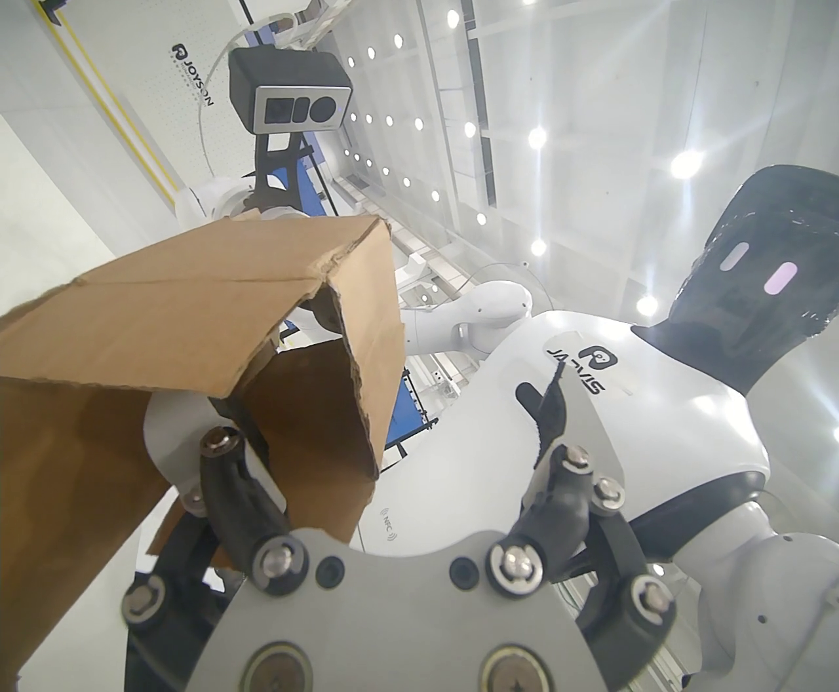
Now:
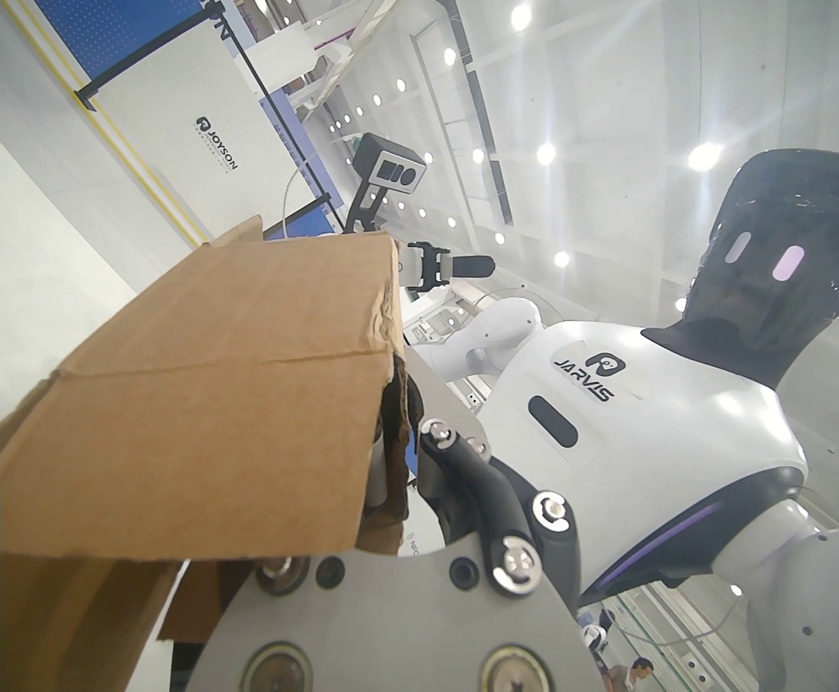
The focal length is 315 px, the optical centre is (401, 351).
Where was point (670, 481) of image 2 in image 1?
[650, 476]
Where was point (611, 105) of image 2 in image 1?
[608, 98]
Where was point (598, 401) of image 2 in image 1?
[589, 393]
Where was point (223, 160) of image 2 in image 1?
[198, 95]
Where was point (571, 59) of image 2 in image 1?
[576, 44]
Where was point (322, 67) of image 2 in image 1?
[316, 8]
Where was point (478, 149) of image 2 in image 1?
[471, 122]
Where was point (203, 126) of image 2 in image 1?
[179, 54]
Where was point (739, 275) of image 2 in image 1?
[730, 284]
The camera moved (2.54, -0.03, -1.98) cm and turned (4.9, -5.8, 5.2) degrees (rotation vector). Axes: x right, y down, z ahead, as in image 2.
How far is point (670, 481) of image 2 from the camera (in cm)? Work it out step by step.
In image 1: (650, 476)
Lens distortion: too large to triangulate
Depth by eye ≈ 24.5 cm
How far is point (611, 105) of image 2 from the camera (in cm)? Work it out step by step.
In image 1: (608, 98)
Lens distortion: too large to triangulate
Depth by eye ≈ 340.9 cm
